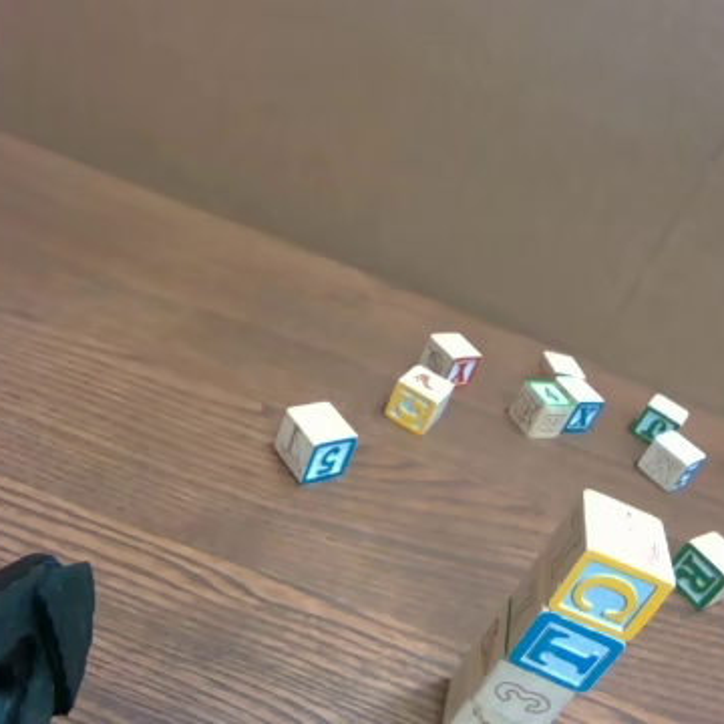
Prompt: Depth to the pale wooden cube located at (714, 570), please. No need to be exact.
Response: Maybe 15 inches.

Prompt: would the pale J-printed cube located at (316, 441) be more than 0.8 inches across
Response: yes

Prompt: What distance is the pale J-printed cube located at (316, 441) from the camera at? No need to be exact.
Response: The depth is 13 inches.

